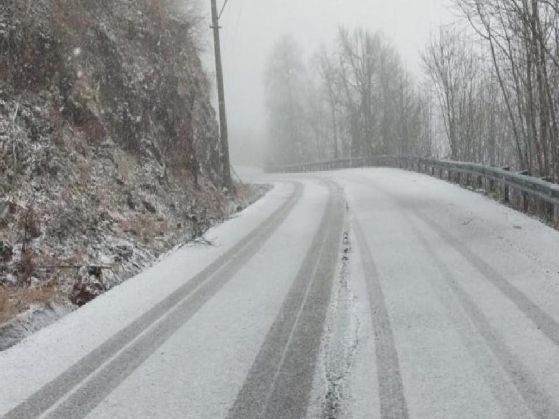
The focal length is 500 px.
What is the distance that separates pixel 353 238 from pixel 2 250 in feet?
18.8

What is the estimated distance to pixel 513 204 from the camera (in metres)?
13.4

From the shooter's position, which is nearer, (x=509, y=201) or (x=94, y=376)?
(x=94, y=376)

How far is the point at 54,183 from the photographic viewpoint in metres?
9.23

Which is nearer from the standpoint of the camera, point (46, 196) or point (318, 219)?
point (46, 196)

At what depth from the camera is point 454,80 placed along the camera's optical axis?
3375cm

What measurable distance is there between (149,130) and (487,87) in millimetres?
36625

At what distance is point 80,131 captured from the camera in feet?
36.4

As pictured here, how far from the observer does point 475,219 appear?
34.5ft

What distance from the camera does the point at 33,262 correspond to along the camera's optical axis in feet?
24.0

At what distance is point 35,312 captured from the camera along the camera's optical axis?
617cm

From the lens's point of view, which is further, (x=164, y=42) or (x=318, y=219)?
(x=164, y=42)

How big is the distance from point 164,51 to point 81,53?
5149 millimetres

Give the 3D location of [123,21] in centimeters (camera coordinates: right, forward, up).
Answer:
(-457, 1499, 551)

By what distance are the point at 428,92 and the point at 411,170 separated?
29.6m

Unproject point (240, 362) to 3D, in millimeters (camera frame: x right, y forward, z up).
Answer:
(-352, 4561, -1392)

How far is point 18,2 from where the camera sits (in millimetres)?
10284

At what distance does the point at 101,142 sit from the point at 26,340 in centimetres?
679

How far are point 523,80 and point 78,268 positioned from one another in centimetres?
1593

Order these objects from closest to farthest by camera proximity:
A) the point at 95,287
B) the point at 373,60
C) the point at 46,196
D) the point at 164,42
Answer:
the point at 95,287
the point at 46,196
the point at 164,42
the point at 373,60

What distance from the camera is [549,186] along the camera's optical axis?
10013 mm

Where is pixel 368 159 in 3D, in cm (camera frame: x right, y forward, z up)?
(699, 3864, 396)

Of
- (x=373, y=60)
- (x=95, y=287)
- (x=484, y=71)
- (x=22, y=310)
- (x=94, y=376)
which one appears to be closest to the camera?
(x=94, y=376)
